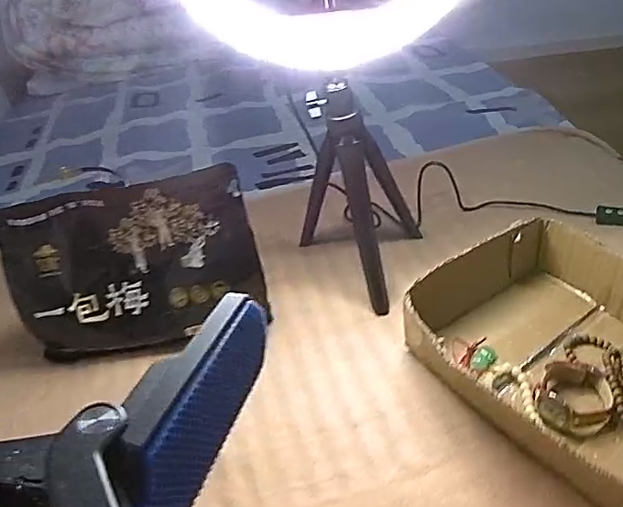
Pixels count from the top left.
depth to the spot at column 34, row 194: 78.6cm
how much farther the spot at column 27, row 28 is than the spot at column 376, row 498: 63.8cm
the spot at column 103, row 492 or the spot at column 420, row 208 in front: the spot at column 103, row 492
camera range to the spot at column 363, row 429: 40.9cm
measured distance the spot at column 376, row 498 to the spot at column 363, row 429: 6.0cm
the spot at column 554, row 450 depth: 31.7cm
